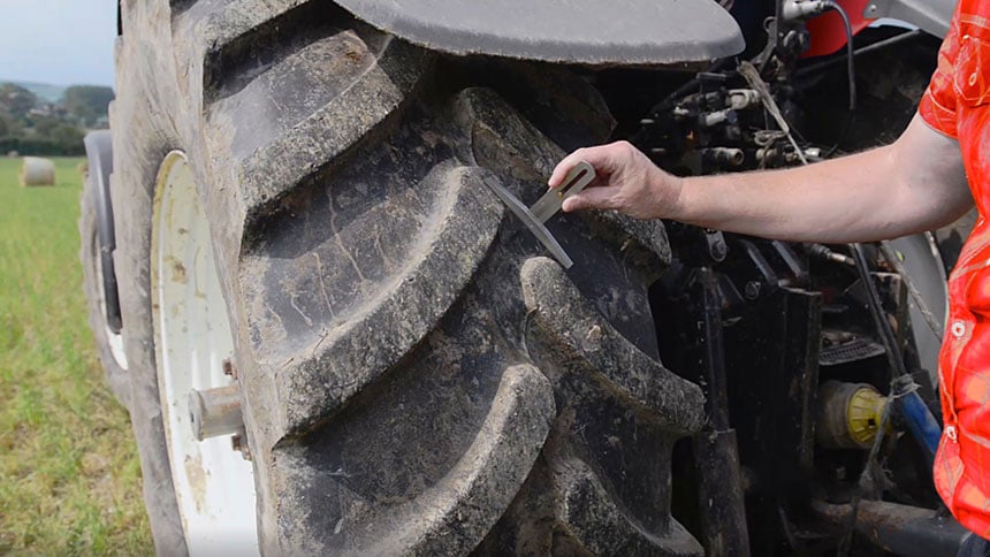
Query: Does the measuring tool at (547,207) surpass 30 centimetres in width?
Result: no
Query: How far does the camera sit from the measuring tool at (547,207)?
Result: about 1.525 metres
